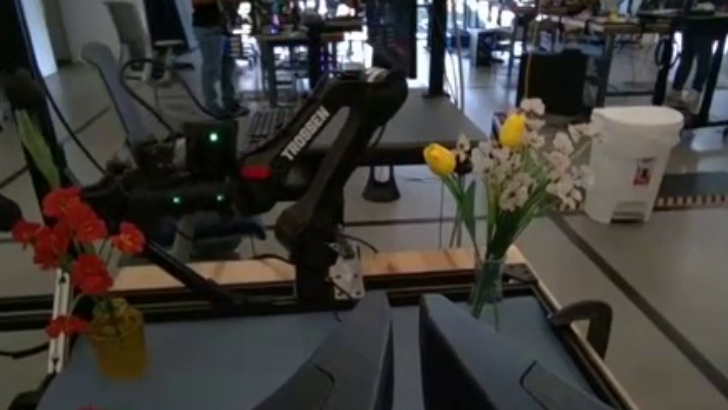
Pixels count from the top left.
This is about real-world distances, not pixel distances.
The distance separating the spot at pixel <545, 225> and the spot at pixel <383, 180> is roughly 1.0 m.
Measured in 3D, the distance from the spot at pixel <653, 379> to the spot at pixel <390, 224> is 1.5 m.
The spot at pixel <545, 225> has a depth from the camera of 3.1 m.
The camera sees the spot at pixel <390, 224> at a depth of 3.0 m.
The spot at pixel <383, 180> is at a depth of 3.5 m.
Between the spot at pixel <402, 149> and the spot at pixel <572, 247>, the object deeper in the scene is the spot at pixel <572, 247>.
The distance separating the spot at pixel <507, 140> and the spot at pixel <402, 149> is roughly 0.5 m.
